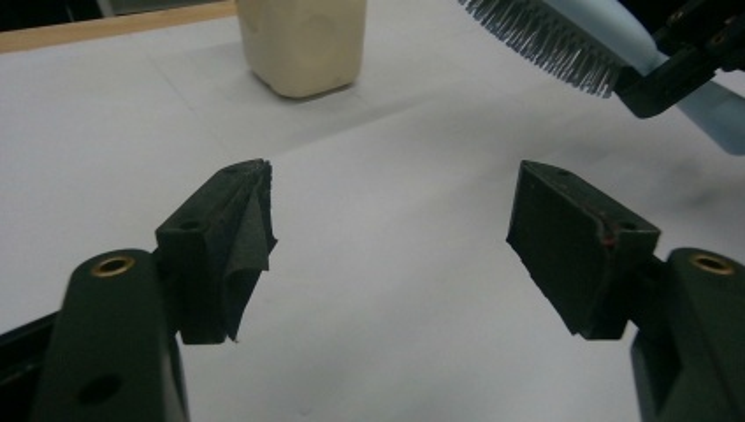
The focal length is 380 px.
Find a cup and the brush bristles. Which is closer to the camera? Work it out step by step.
Cup: at (303, 44), depth ≈ 26.9 cm
Brush bristles: at (550, 41), depth ≈ 21.0 cm
Depths: 21.0 < 26.9
Closer: brush bristles
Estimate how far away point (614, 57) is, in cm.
21.0
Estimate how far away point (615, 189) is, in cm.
27.0
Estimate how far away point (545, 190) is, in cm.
9.3
